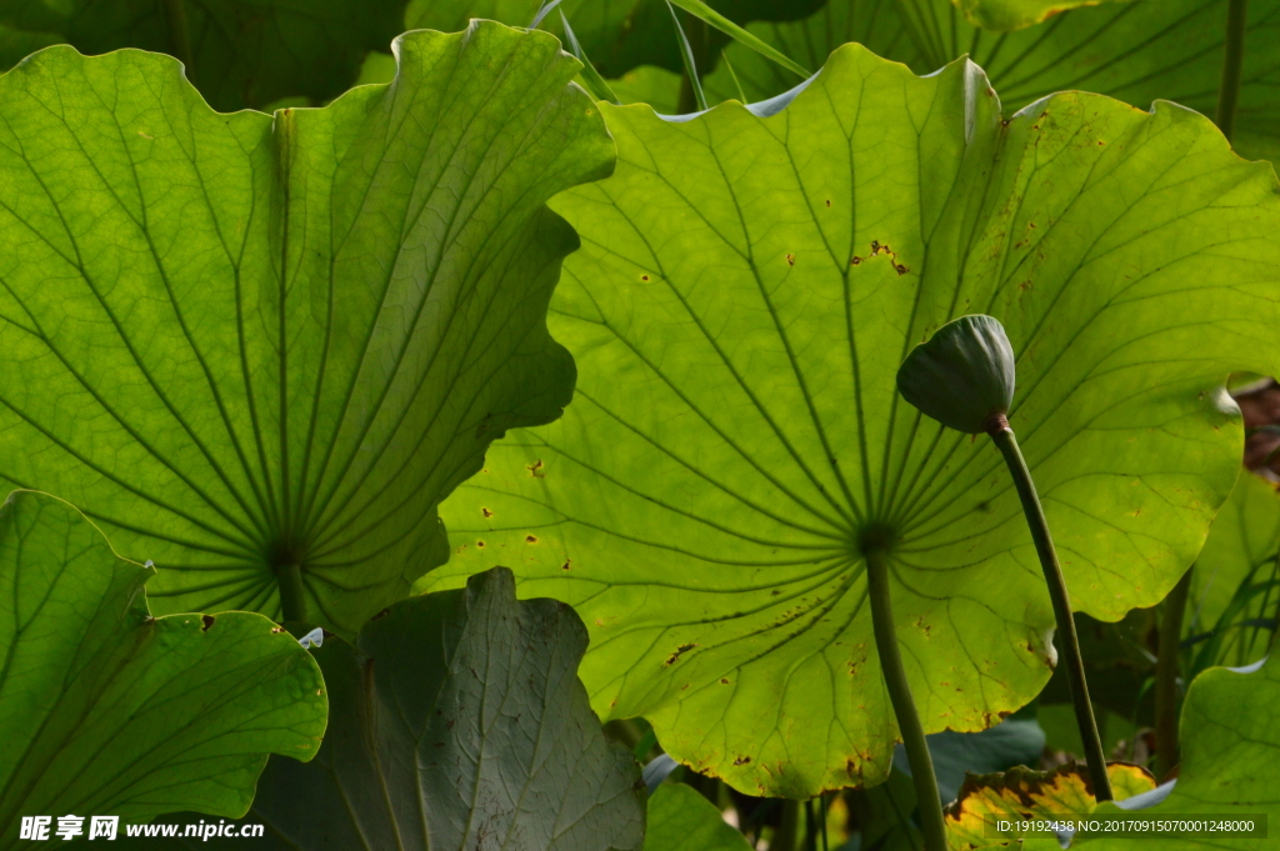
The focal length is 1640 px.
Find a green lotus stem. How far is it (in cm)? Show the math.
Pixel: (1060, 606)
Opposite edges: (1003, 415), (1110, 799)
Apparent span = √((1110 - 1003)² + (799 - 415)²) = 399 px
Real span ≈ 22.9 cm
Distance from the camera = focal length × real span / apparent span = 1640 × 22.9 / 399 = 94.1 cm
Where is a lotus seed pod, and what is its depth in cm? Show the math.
Pixel: (961, 374)
Opposite edges: (919, 409), (1006, 336)
Apparent span = √((1006 - 919)² + (409 - 336)²) = 114 px
Real span ≈ 6.6 cm
Distance from the camera = focal length × real span / apparent span = 1640 × 6.6 / 114 = 94.9 cm
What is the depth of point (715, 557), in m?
1.26
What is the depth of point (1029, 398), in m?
1.19
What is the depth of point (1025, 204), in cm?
114.7
